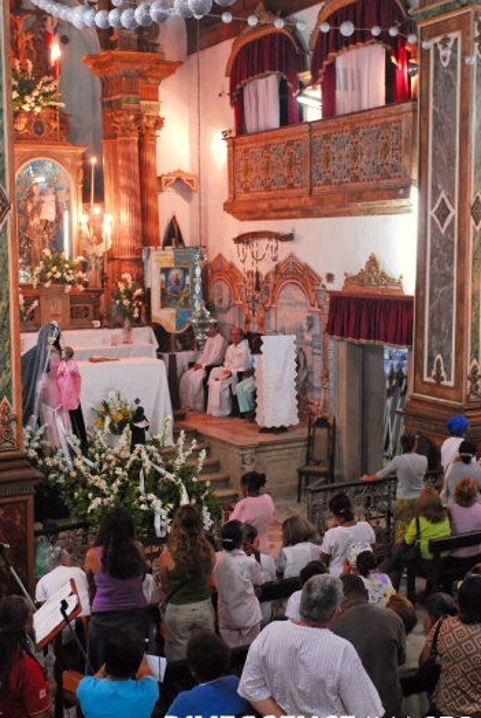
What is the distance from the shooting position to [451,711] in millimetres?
4818

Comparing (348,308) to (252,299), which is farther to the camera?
(252,299)

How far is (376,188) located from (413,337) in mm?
2163

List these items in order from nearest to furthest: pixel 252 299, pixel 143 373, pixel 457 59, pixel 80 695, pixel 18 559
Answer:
pixel 80 695 < pixel 18 559 < pixel 457 59 < pixel 143 373 < pixel 252 299

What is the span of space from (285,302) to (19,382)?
23.5 ft

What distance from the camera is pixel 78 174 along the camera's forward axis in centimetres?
1674

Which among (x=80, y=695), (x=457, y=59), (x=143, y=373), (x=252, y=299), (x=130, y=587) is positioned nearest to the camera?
(x=80, y=695)

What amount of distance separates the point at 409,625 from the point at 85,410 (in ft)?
22.6

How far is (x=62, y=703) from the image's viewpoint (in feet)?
17.9

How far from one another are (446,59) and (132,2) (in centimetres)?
768

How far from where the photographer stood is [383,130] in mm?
12239

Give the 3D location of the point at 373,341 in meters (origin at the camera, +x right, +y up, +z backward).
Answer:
(1.70, 0.22, -12.69)

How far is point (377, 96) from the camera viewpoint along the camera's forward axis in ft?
41.6

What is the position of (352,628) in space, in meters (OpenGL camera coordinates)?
(0.55, -1.33, -4.89)

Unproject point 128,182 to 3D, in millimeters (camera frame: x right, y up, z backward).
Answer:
(-1905, 2985, -16770)

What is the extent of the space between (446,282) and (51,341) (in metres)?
4.42

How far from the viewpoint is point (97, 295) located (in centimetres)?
1641

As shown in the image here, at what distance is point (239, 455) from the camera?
42.1ft

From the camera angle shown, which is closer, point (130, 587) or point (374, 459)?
point (130, 587)

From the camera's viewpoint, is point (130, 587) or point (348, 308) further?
point (348, 308)

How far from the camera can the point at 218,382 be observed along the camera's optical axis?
1484 cm

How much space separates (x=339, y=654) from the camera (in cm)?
394

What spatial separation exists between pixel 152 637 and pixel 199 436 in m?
7.68
